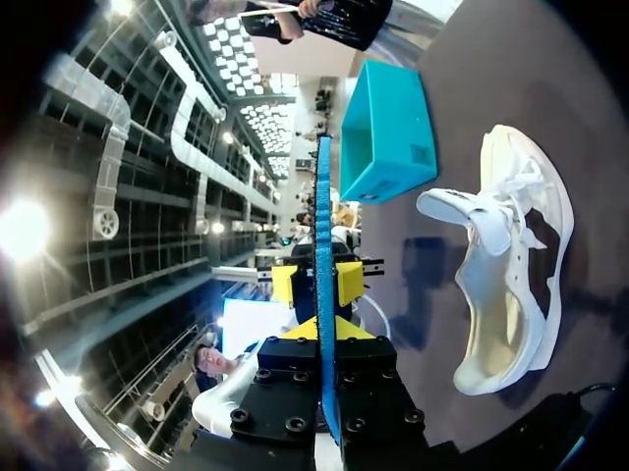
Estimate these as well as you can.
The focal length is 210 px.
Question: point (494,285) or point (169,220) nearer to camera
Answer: Between point (494,285) and point (169,220), the one that comes first in depth is point (494,285).

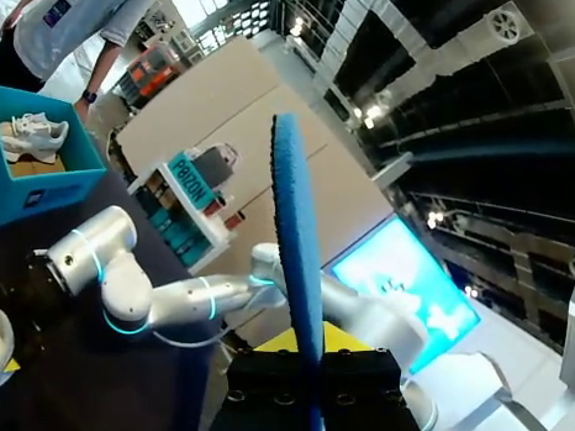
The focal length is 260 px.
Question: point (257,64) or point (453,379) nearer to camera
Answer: Between point (257,64) and point (453,379), the one that comes first in depth is point (453,379).

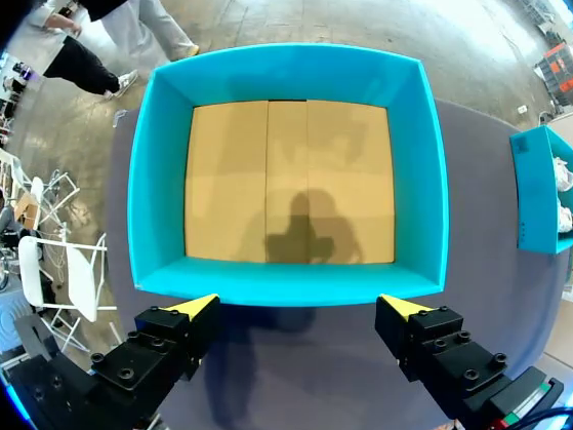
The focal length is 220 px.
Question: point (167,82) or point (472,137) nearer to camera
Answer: Between point (167,82) and point (472,137), the one that comes first in depth is point (167,82).

